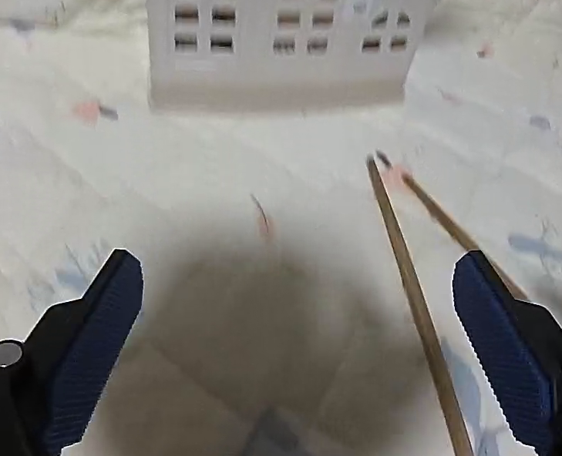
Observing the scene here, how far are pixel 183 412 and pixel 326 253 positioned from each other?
4.40 inches

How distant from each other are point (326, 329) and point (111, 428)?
109 mm

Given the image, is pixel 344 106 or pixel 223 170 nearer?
pixel 223 170

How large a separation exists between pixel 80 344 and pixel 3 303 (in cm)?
15.5

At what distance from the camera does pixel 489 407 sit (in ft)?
0.666

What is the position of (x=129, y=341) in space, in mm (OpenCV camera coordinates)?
(-69, 54, 206)

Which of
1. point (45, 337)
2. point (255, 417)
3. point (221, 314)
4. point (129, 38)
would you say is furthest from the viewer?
point (129, 38)

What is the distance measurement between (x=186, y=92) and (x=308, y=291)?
15.3 cm

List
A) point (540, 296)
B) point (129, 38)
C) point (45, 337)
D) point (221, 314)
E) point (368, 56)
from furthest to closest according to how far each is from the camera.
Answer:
1. point (129, 38)
2. point (368, 56)
3. point (540, 296)
4. point (221, 314)
5. point (45, 337)

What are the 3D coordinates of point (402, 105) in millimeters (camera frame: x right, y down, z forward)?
(92, -92, 344)

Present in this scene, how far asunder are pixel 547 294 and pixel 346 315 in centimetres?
12.3

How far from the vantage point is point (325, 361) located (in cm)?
21.4

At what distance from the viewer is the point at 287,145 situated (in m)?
0.301

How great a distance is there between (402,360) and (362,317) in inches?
1.17

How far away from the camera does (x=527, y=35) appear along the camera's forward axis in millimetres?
434

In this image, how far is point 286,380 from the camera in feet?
0.677

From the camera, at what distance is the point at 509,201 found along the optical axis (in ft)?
0.956

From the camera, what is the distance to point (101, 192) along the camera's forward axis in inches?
10.04

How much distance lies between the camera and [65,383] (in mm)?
76

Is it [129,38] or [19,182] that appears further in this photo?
[129,38]

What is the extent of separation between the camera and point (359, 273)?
24.6cm

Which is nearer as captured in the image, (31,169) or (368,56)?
(31,169)

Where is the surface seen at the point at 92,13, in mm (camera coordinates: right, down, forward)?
(-145, -155, 310)
